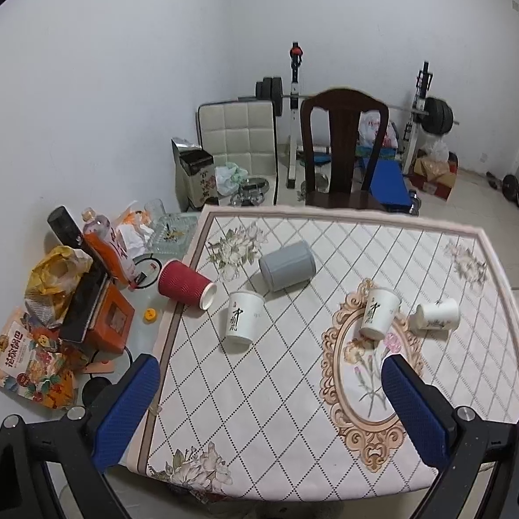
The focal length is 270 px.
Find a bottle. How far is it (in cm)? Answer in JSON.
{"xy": [106, 241], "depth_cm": 51.6}
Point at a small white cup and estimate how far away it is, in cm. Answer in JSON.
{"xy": [441, 315], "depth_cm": 47.3}
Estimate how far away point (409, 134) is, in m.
1.810
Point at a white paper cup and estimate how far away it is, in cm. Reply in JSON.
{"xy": [382, 303], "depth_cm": 49.4}
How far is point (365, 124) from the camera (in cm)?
179.2
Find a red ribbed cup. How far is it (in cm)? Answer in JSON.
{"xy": [179, 283], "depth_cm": 53.7}
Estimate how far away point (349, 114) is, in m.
1.039
